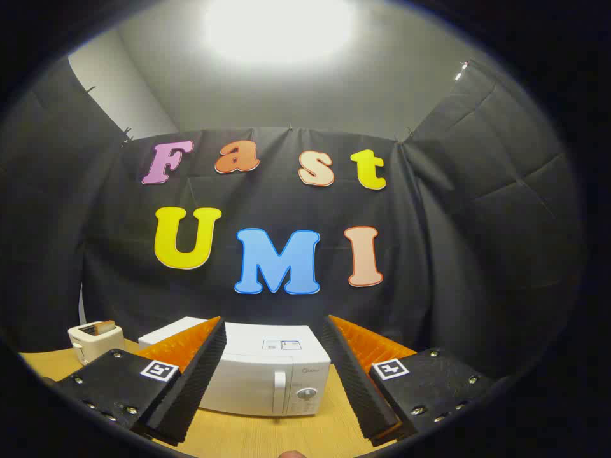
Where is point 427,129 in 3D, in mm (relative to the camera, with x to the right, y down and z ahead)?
(671, -606, 846)

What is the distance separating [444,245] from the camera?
713mm

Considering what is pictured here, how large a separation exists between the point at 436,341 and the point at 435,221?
0.568 meters

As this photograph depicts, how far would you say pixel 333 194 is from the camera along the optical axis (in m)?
0.919

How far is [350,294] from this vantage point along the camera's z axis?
784 millimetres

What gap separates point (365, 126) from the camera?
1923mm

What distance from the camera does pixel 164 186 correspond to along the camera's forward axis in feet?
2.676

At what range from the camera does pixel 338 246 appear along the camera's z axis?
84.0 cm

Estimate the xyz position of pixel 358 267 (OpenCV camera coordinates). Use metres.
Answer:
(0.220, 0.177, 0.821)

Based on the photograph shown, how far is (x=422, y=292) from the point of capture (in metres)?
0.736

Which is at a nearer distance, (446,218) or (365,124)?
(446,218)

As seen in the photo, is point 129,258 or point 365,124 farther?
point 365,124

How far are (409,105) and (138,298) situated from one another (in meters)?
2.702

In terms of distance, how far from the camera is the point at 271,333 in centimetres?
46.0

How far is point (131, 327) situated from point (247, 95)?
229.7 cm

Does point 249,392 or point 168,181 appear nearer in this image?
point 249,392

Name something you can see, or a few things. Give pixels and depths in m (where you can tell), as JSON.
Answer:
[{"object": "round dial", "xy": [306, 394]}, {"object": "small white toaster", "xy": [95, 340]}, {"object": "wooden table", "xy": [259, 435]}, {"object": "vertical handle", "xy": [280, 388], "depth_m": 0.255}]

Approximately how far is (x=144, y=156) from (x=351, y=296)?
1333 mm
